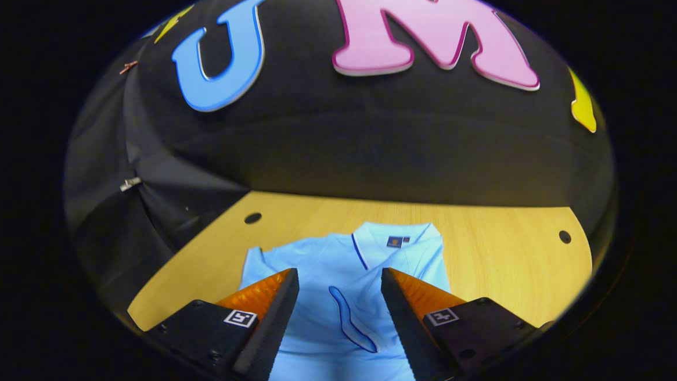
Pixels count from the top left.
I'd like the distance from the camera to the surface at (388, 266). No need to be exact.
Roughly 27 cm.
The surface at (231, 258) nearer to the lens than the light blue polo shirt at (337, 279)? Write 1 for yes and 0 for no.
0
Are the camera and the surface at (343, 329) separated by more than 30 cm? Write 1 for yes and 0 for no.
0
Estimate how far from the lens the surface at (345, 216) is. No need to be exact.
Roughly 42 cm.
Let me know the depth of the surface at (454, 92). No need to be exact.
Roughly 20 cm.
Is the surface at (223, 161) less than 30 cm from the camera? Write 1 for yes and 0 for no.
0
